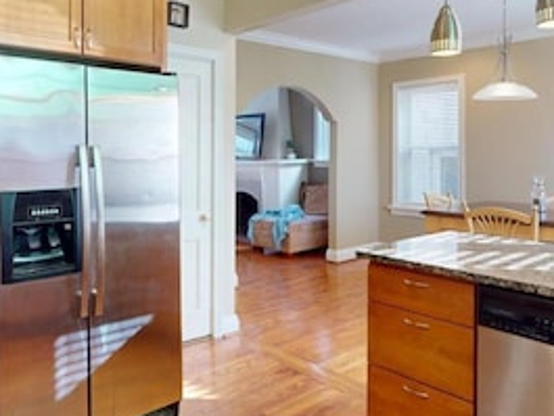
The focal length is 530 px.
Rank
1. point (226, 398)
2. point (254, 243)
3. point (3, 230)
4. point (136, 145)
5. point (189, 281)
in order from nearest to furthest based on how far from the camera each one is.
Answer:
point (3, 230)
point (136, 145)
point (226, 398)
point (189, 281)
point (254, 243)

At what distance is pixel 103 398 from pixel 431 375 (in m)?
1.38

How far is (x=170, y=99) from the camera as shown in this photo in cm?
243

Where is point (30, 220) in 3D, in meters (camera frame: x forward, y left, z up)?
(2.02, 1.01, -0.05)

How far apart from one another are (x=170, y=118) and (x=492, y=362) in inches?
64.1

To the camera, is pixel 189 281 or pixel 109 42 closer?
pixel 109 42

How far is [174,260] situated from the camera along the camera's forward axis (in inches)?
101

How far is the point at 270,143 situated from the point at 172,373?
19.5 ft

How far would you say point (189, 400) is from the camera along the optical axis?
2959 millimetres

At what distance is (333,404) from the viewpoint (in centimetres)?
302

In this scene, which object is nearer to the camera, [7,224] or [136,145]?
[7,224]

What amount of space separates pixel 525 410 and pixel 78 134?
194 cm

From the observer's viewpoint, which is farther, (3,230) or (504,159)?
(504,159)

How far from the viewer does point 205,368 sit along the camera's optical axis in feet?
11.0

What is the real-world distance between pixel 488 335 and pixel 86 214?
5.27 feet

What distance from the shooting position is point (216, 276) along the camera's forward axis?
12.5 ft

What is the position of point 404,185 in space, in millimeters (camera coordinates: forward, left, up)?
(6961, -1527, 326)

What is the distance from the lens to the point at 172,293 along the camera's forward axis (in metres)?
2.59

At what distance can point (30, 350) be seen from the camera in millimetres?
2063

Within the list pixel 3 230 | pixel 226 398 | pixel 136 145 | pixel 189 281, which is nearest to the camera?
pixel 3 230

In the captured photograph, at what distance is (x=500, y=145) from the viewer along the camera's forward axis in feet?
19.8

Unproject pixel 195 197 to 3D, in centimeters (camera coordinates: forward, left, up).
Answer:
(359, 59, 8)

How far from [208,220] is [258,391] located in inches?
45.5
